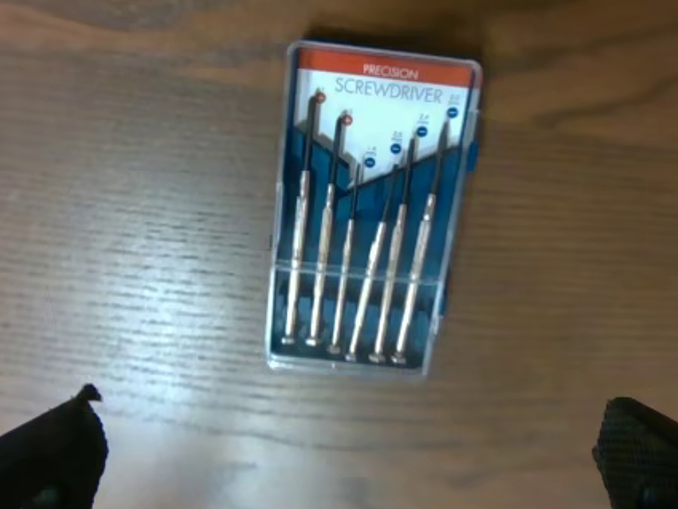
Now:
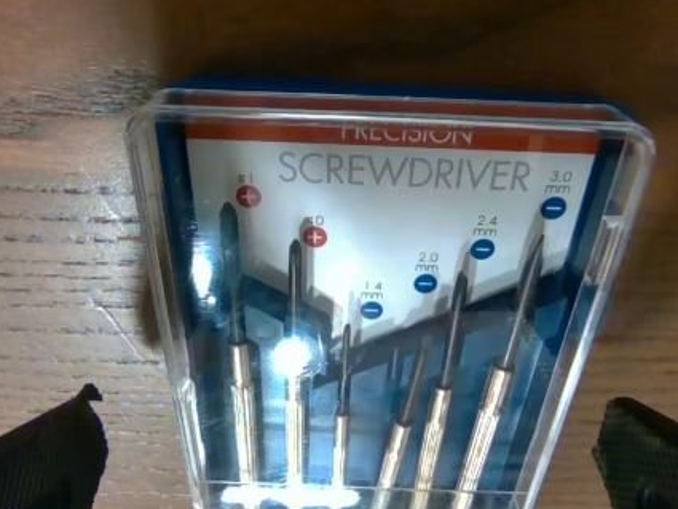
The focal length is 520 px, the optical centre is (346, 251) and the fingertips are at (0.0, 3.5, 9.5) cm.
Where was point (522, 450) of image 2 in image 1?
[443, 243]
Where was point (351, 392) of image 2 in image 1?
[357, 206]
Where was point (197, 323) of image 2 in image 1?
[289, 157]
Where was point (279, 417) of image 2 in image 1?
[320, 219]
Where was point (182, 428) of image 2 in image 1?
[274, 217]
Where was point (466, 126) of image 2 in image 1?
[415, 69]
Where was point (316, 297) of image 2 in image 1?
[344, 154]
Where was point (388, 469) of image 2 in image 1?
[375, 247]
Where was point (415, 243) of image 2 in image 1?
[391, 126]
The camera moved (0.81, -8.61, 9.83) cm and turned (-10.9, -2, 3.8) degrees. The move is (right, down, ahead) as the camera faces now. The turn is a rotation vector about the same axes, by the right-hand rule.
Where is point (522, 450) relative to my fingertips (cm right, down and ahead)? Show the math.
Same point in image 1: (443, 243)
Lens distortion: small
Without the rotation = (443, 243) rotated by (10.9, 2, -3.8) degrees = (460, 135)
Disparity in y = 135 - 450 = -315 px
Pixels from centre = 135 - 251 = -116 px
Depth = (focal length · move down - pixels from centre · move ahead) / disparity = (520 · (-8.61) - (-116) · 9.83) / (-315) = (-4477.2 - (-1140.28)) / (-315) = -3336.92 / (-315) = 10.6 cm
Right of the camera = (x - centre x) · depth / focal length = (522 - 346) · 10.6 / 520 = 3.6 cm
Down from the camera = (y - centre y) · depth / focal length = (450 - 251) · 10.6 / 520 = 4.1 cm
From the fingertips = (right, down, depth) - fingertips = (3.6, 4.1, 10.6) - (0.0, 3.5, 9.5) = (3.6, 0.6, 1.1) cm
Would closing now pinch that exact spot? maybe
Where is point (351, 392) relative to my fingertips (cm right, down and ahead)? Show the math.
Same point in image 1: (357, 206)
Lens distortion: small
Without the rotation = (357, 206) rotated by (10.9, 2, -3.8) degrees = (369, 102)
Disparity in y = 102 - 392 = -290 px
Pixels from centre = 102 - 251 = -149 px
Depth = (focal length · move down - pixels from centre · move ahead) / disparity = (520 · (-8.61) - (-149) · 9.83) / (-290) = (-4477.2 - (-1464.67)) / (-290) = -3012.53 / (-290) = 10.4 cm
Right of the camera = (x - centre x) · depth / focal length = (351 - 346) · 10.4 / 520 = 0.1 cm
Down from the camera = (y - centre y) · depth / focal length = (392 - 251) · 10.4 / 520 = 2.8 cm
From the fingertips = (right, down, depth) - fingertips = (0.1, 2.8, 10.4) - (0.0, 3.5, 9.5) = (0.1, -0.7, 0.9) cm
Would closing now pinch that exact spot? maybe
